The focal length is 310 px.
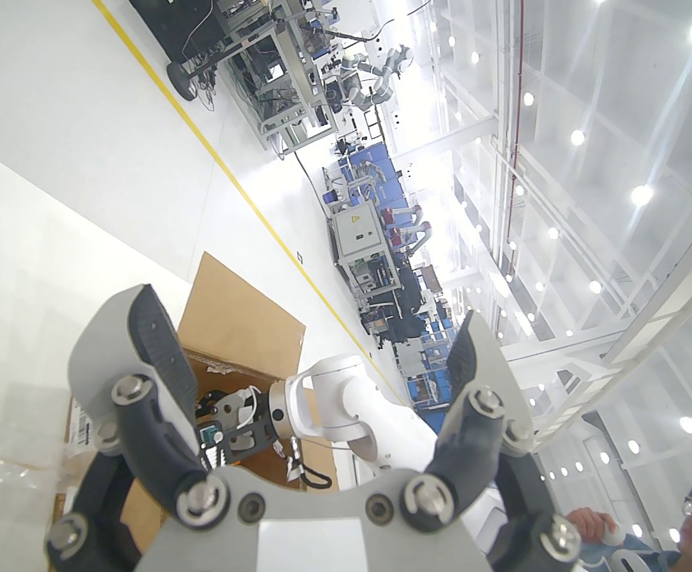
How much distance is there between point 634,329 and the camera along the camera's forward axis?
4.396 meters

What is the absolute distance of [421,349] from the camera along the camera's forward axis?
660.5 cm

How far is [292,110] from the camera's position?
3.473 m

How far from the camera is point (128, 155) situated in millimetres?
1390

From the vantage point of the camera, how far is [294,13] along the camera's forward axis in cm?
284.3

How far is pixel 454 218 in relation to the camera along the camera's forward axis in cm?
683.9

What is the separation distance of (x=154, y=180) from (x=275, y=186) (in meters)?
1.950

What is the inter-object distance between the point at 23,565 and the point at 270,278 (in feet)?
7.554

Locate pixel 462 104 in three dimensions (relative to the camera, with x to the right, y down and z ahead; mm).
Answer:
(2402, -3729, 6444)

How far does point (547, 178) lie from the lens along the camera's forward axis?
508.3 cm

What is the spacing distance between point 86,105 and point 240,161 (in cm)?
151.2

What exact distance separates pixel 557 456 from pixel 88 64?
382.02 inches

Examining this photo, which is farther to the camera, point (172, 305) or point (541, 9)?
point (541, 9)

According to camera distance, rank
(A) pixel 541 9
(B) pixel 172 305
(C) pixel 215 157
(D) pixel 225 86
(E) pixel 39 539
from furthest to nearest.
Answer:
(A) pixel 541 9
(D) pixel 225 86
(C) pixel 215 157
(B) pixel 172 305
(E) pixel 39 539

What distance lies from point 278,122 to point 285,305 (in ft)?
7.600

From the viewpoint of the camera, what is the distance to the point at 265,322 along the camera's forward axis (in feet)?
1.577

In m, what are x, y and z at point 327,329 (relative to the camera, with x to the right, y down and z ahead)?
(-0.215, 0.490, 3.449)

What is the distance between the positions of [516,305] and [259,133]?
6.088 m

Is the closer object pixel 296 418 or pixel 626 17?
pixel 296 418

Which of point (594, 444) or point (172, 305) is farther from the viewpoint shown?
point (594, 444)

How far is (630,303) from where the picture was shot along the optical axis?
14.974 feet

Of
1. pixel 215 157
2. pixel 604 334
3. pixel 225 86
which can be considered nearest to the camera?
pixel 215 157

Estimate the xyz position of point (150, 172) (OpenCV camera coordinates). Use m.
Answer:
(-1.018, -0.596, 1.513)
